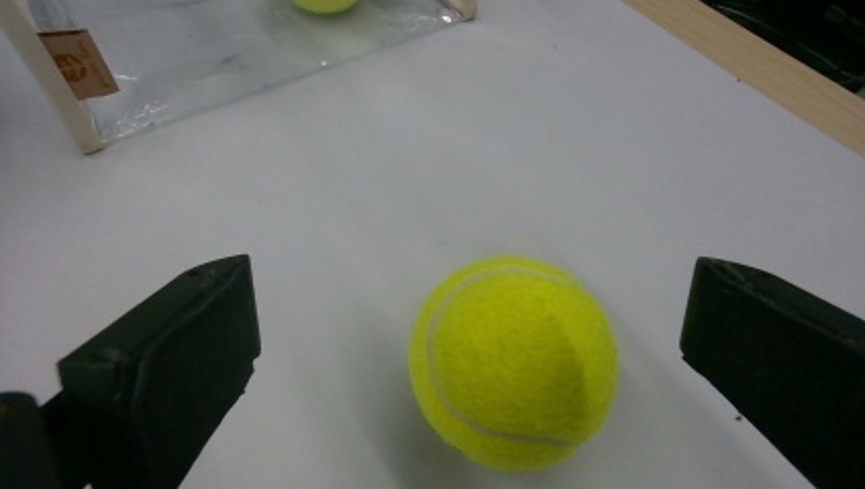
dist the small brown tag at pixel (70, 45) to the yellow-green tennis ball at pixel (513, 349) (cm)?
22.2 centimeters
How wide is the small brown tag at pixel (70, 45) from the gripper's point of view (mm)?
18 millimeters
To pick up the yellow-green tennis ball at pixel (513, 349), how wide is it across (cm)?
5.9 centimeters
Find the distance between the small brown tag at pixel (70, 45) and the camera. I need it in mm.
190 millimeters
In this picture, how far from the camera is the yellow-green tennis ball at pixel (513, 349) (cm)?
11.7 centimeters
